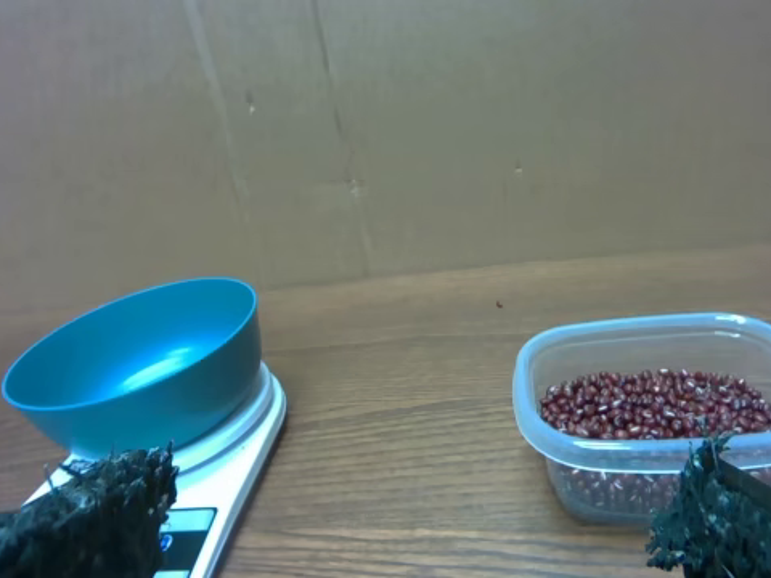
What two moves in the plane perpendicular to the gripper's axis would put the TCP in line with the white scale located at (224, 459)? left 139mm; down 181mm
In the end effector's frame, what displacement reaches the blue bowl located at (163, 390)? left 159mm; down 113mm; forward 182mm
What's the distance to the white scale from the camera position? 351mm
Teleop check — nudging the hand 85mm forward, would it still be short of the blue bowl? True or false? true
